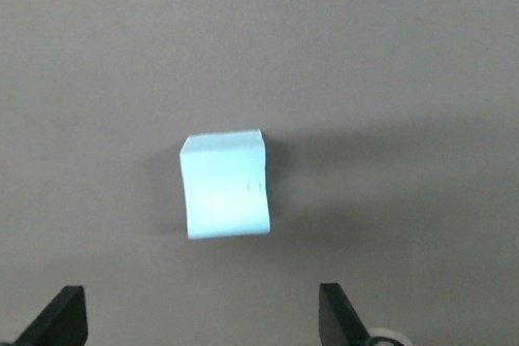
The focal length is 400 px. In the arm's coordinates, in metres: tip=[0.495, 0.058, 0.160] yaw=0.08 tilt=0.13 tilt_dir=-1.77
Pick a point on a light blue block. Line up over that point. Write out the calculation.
Light blue block: pixel (222, 164)
Where the gripper would land: (219, 219)
Offset right in the image ≈ 0.003 m
Offset up in the image ≈ 0.037 m
Image right, in the arm's axes = (cos(yaw), sin(yaw)) = (cos(0.08), sin(0.08)) = (0.997, 0.080)
Image up, in the arm's axes = (-sin(yaw), cos(yaw)) = (-0.080, 0.997)
Move = offset right · image right + offset up · image up = 0.003 · (0.997, 0.080) + 0.037 · (-0.080, 0.997) = (0.000, 0.037) m
Target = tip + move = (0.495, 0.058) + (0.000, 0.037) = (0.495, 0.095) m
Distance to move = √(0.000² + 0.037²) = 0.037 m
Lined up before the move (within 0.02 m)? 0.037 ≥ 0.02, so no
